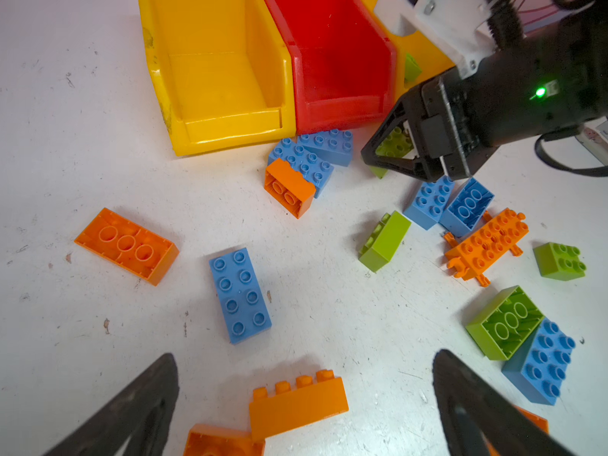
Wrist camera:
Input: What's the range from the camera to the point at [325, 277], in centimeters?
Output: 24 centimeters.
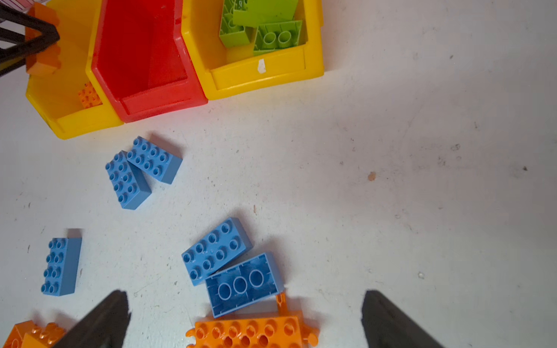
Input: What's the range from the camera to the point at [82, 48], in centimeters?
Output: 35 centimeters.
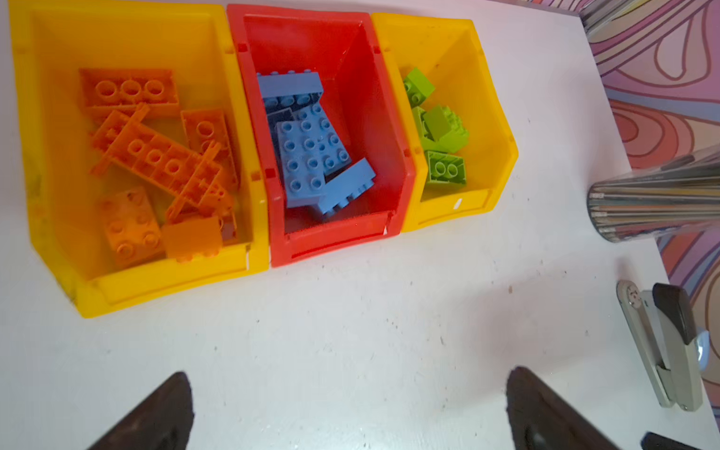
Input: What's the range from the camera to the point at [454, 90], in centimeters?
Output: 35 centimeters.
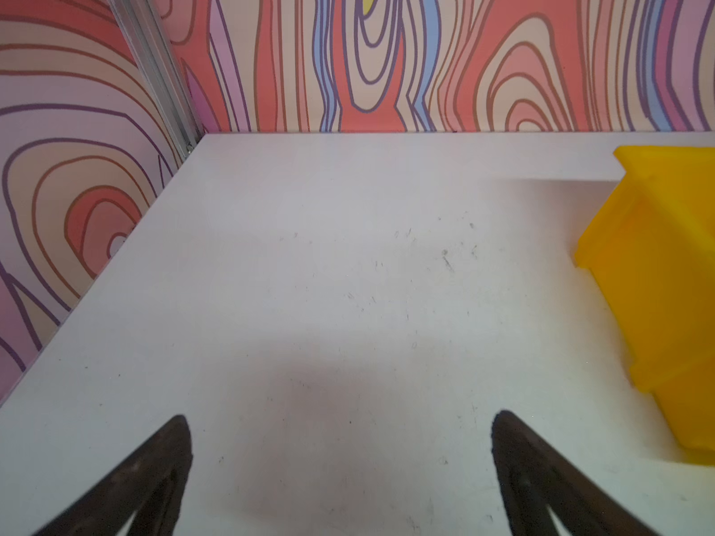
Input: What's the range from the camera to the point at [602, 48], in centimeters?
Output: 36 centimeters.
